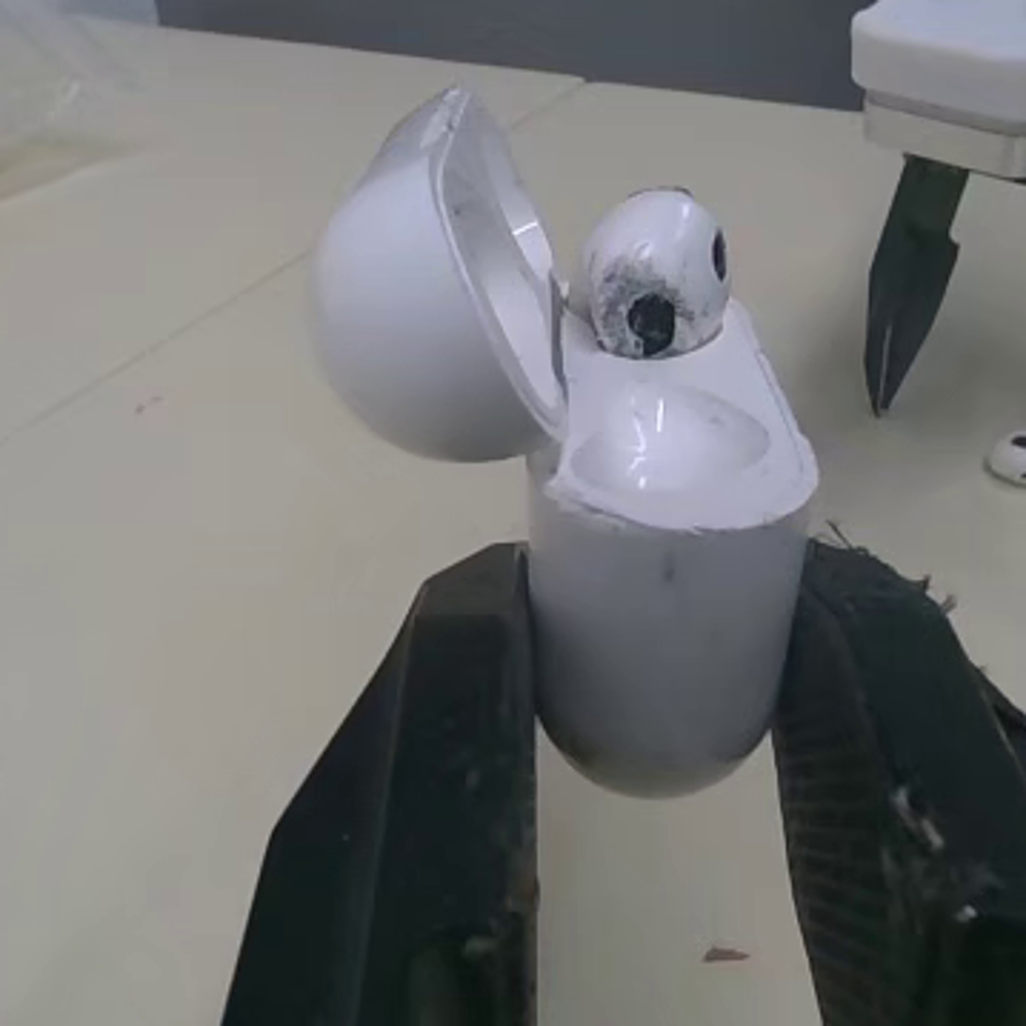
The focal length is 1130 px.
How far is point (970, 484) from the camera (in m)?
0.283
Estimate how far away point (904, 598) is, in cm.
7.9
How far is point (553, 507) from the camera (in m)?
0.077
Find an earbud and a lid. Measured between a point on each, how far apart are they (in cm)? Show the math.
Earbud: pixel (655, 255), depth ≈ 8.3 cm
Lid: pixel (438, 304), depth ≈ 7.1 cm
Gap across the image ≈ 1.6 cm
Depth gap = 8.3 − 7.1 = 1.2 cm
Total distance = √(gap across the image² + depth gap²) = √(1.6² + 1.2²) = 2.0 cm
